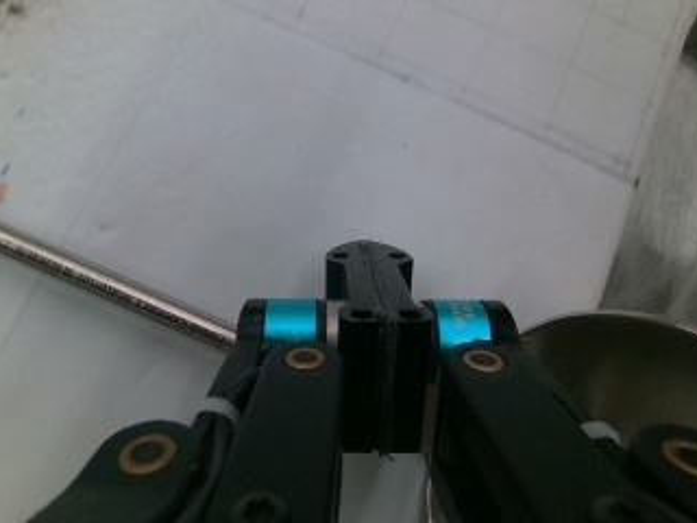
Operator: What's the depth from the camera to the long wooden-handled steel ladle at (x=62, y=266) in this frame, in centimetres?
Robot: 10.4
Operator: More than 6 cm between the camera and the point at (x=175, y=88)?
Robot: Yes.
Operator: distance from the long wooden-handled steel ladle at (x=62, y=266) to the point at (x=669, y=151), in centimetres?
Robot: 24.5
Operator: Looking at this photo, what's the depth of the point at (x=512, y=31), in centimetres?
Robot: 13.1
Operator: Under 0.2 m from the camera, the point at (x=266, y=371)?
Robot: Yes.
